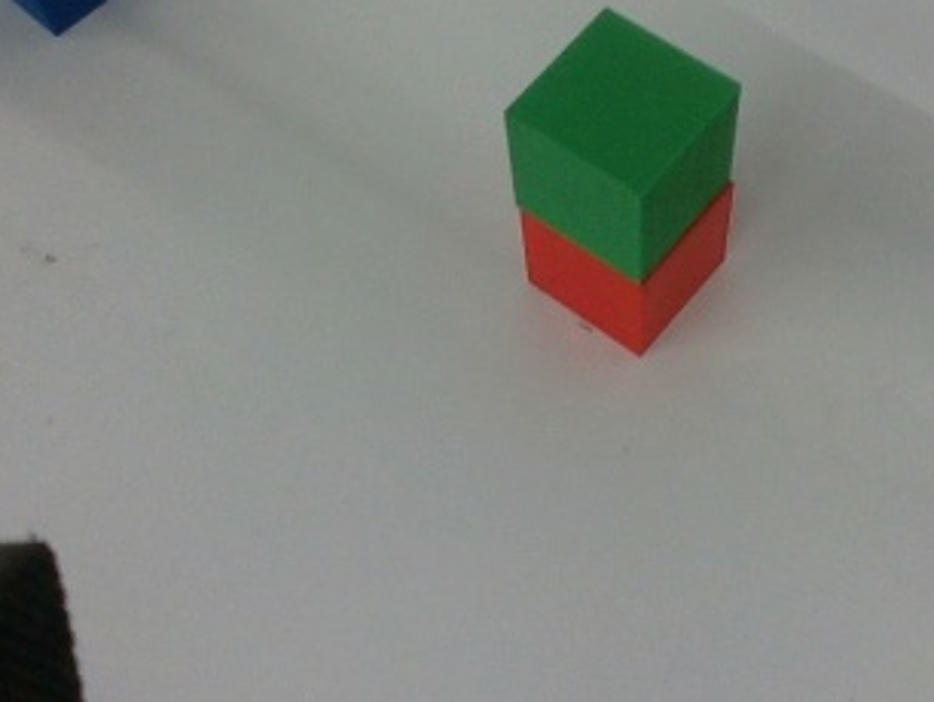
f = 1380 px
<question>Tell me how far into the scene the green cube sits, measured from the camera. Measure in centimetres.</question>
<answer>The camera is 39.8 cm from the green cube.</answer>
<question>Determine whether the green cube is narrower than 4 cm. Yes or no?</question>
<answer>no</answer>
